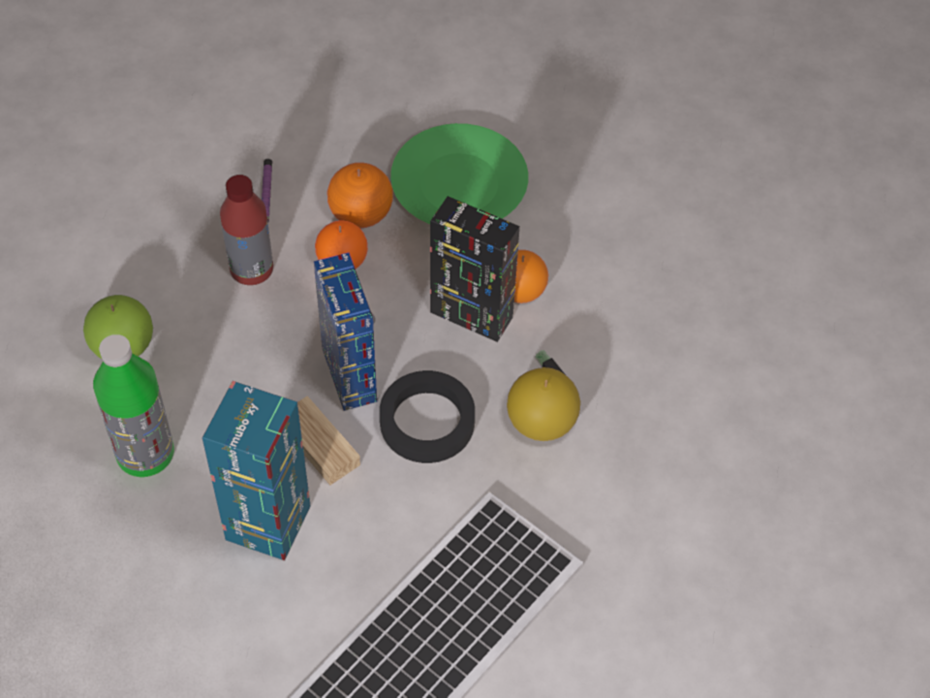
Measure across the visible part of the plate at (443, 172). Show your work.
Actual size ≈ 16.8 cm
Endpoints: (390, 176), (526, 167)
Apparent size = √((526 − 390)² + (176 − 167)²) = 136 px
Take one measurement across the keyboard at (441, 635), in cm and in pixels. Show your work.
Actual size ≈ 13.0 cm
Endpoints: (394, 589), (483, 675)
Apparent size = √((483 − 394)² + (675 − 589)²) = 124 px
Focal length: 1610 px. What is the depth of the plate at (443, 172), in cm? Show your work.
Distance = focal length × actual size ÷ apparent size = 1610 × 16.8 ÷ 136 = 198.9 cm
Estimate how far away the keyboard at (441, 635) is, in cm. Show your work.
Distance = focal length × actual size ÷ apparent size = 1610 × 13.0 ÷ 124 = 168.8 cm
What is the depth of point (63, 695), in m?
1.62
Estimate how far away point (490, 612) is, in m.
1.66
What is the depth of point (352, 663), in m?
1.62
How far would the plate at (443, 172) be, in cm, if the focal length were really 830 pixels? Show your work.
Distance = focal length × actual size ÷ apparent size = 830 × 16.8 ÷ 136 = 102.5 cm
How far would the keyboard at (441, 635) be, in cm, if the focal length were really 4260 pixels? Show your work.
Distance = focal length × actual size ÷ apparent size = 4260 × 13.0 ÷ 124 = 446.6 cm
